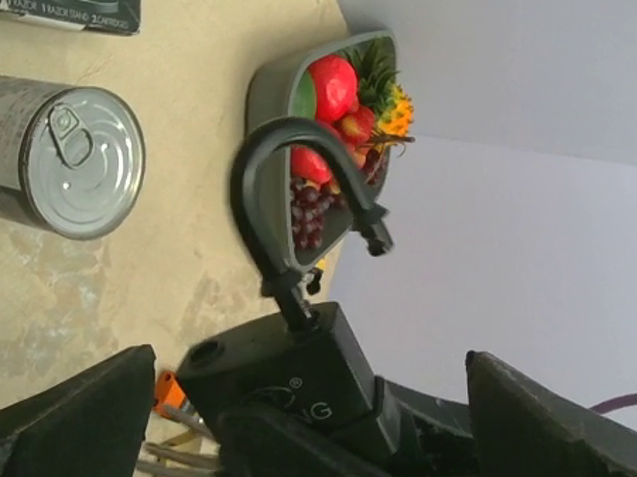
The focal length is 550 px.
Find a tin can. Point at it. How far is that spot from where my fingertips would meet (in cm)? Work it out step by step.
Where the fingertips would meet: at (307, 353), depth ≈ 14.8 cm
Tin can: at (23, 151), depth ≈ 23.5 cm
Forward = object depth - fingertip depth = 23.5 - 14.8 = 8.7 cm
Right of the fingertips ≈ -12.7 cm
Down from the fingertips ≈ -7.2 cm
Distance = sqrt(forward^2 + right^2 + down^2) = sqrt(8.7^2 + (-12.7)^2 + (-7.2)^2) = 17.0 cm
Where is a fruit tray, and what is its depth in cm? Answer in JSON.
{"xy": [274, 96], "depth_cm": 54.9}
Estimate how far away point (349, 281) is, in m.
0.997
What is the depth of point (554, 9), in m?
0.638
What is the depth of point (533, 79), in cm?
78.1
